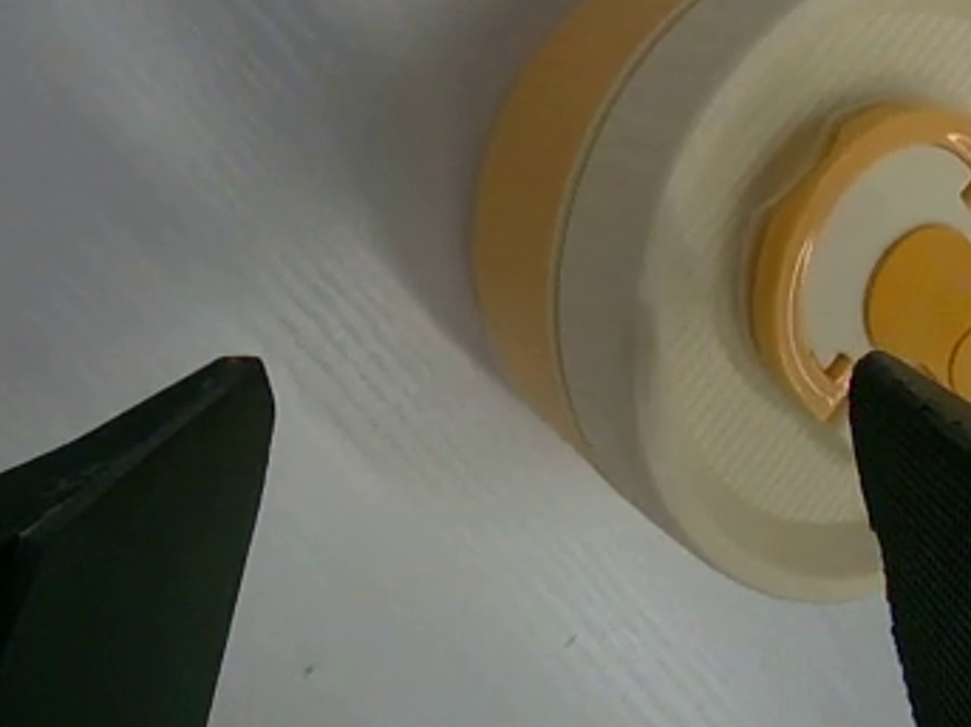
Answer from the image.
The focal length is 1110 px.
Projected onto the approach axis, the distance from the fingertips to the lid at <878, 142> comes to 4.3 centimeters.
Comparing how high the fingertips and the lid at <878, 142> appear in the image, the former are lower.
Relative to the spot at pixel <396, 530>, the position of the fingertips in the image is higher.
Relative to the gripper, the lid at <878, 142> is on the right.
